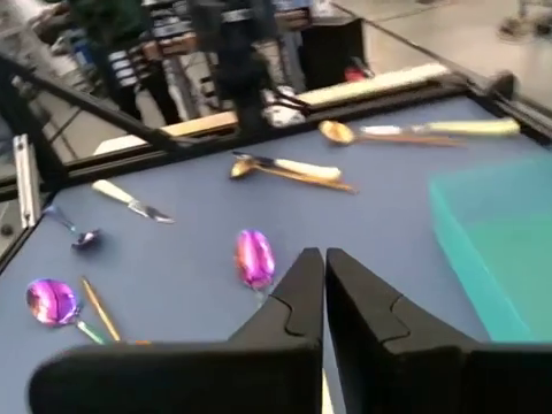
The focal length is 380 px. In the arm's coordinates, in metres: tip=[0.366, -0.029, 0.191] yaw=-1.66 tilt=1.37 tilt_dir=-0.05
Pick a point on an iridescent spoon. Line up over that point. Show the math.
Iridescent spoon: at (54, 305)
Spot straight below the gripper: below the picture
Gap right in the picture ≈ -0.283 m
Gap up in the picture ≈ 0.190 m
Picture right, in the arm's axes = (cos(yaw), sin(yaw)) = (cos(-1.66), sin(-1.66)) = (-0.089, -0.996)
Picture up, in the arm's axes = (-sin(yaw), cos(yaw)) = (0.996, -0.089)
Move = gap right × picture right + gap up × picture up = -0.283 × (-0.089, -0.996) + 0.190 × (0.996, -0.089) = (0.214, 0.265) m
Target = tip + move = (0.366, -0.029) + (0.214, 0.265) = (0.580, 0.236) m
Length of the move = √(0.214² + 0.265²) = 0.341 m
Lined up before the move (within 0.02 m)? 0.341 ≥ 0.02, so no
